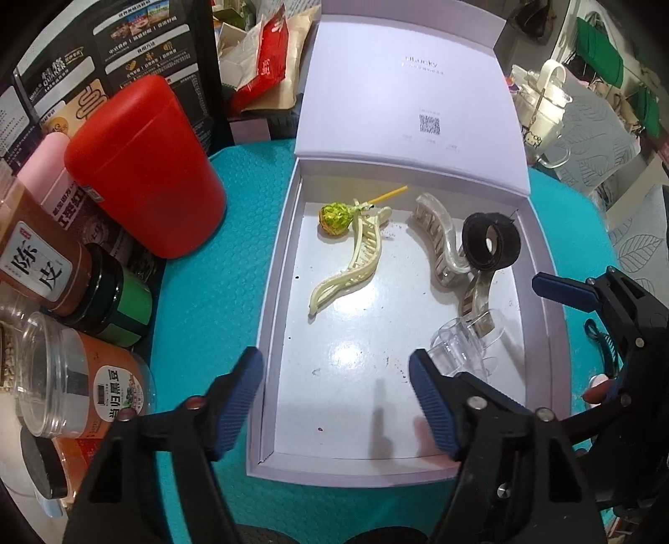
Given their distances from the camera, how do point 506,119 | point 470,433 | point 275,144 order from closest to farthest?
point 470,433 < point 506,119 < point 275,144

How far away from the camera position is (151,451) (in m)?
0.06

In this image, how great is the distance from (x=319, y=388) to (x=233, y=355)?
0.07 meters

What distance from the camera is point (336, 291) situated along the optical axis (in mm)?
198

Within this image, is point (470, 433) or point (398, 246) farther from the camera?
point (398, 246)

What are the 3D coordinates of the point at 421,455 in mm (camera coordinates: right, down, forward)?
(65, 126, 150)

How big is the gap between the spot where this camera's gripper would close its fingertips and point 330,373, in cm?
5.3

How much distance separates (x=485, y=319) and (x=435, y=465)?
10.9 cm

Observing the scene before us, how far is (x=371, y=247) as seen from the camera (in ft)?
0.64

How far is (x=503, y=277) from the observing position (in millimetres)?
208

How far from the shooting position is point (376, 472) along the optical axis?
0.392 ft

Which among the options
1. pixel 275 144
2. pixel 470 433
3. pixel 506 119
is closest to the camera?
pixel 470 433

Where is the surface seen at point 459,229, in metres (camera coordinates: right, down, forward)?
(0.123, -0.053, 0.225)

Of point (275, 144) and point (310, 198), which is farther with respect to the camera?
point (275, 144)

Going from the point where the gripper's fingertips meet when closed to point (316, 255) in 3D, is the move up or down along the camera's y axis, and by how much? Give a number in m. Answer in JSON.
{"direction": "up", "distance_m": 0.057}

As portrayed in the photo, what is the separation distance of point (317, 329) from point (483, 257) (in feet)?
0.43

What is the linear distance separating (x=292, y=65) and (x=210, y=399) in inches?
11.34

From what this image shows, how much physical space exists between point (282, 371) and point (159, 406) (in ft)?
0.38

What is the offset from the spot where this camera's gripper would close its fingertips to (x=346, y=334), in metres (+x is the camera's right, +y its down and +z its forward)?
(0.010, 0.002, 0.055)

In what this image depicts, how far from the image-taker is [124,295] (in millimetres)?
152

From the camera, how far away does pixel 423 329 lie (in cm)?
18.8

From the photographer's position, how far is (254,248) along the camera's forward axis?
21.4 cm

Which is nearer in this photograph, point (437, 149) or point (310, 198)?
point (437, 149)

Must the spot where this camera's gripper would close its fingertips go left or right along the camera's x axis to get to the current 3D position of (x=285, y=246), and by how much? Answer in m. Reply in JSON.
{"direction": "left", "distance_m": 0.033}

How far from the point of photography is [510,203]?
0.20 metres

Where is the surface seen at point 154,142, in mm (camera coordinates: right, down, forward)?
(-118, -93, 120)

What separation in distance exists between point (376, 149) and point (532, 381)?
23.6 cm
